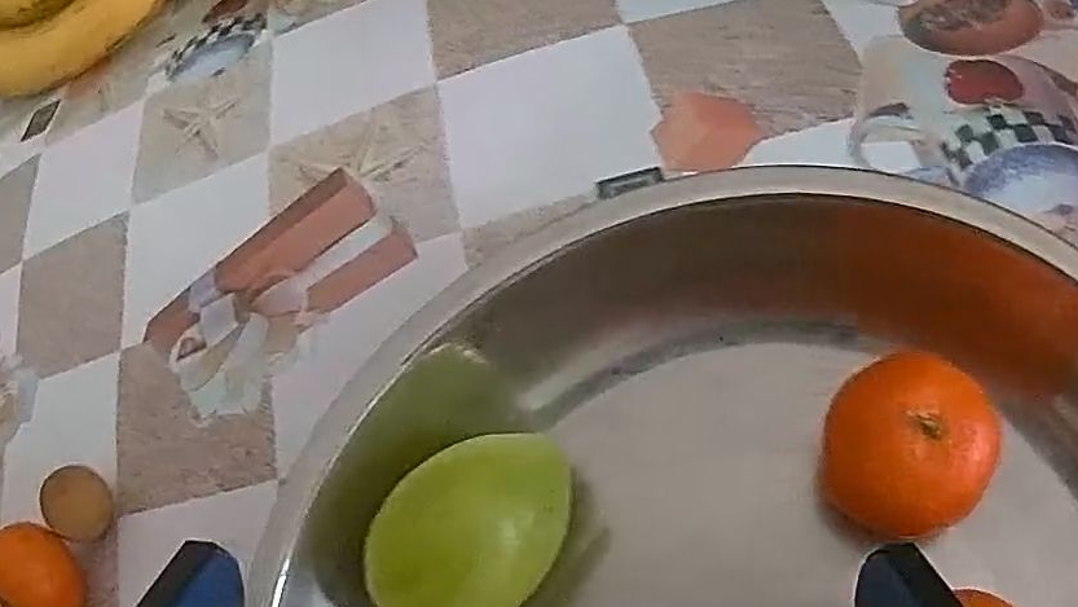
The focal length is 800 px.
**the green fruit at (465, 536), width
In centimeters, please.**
3.8

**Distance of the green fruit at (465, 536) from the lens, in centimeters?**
16.3

